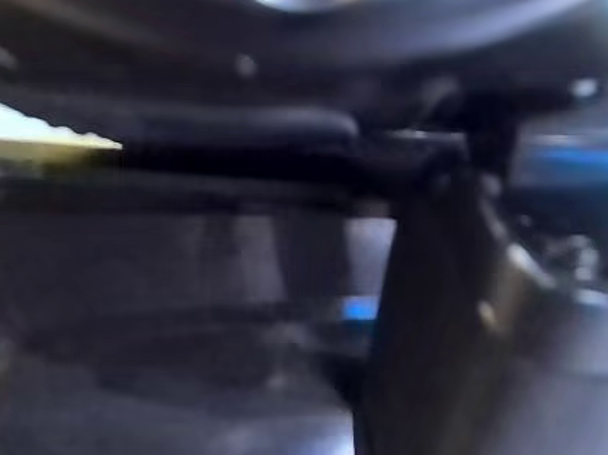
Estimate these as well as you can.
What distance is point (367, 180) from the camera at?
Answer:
3.2 in
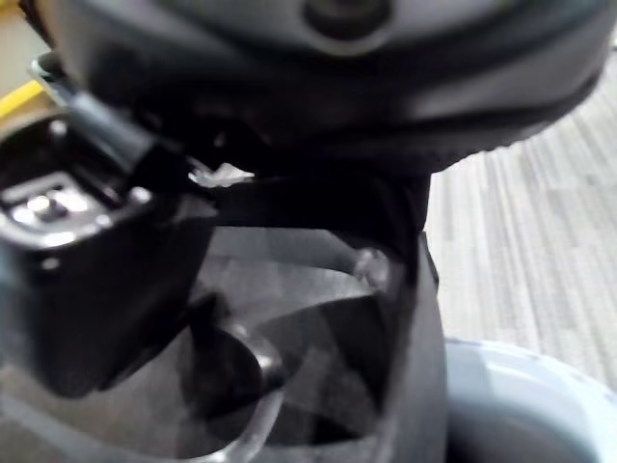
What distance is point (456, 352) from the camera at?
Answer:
4.6 in
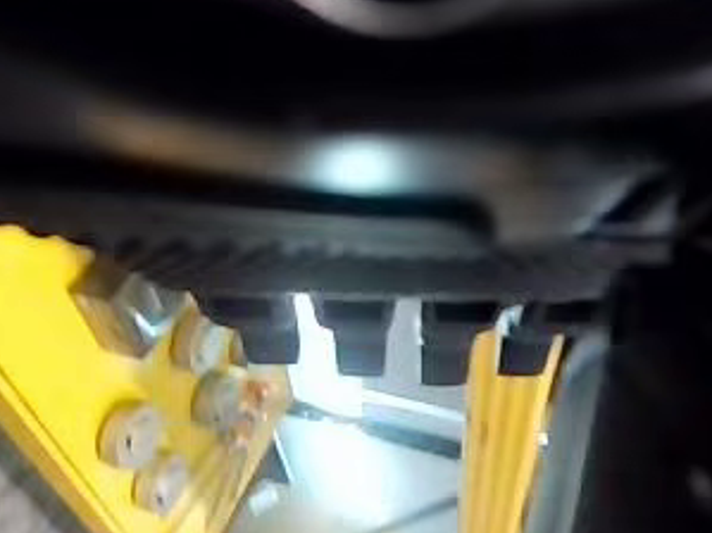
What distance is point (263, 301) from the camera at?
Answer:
4.0 in
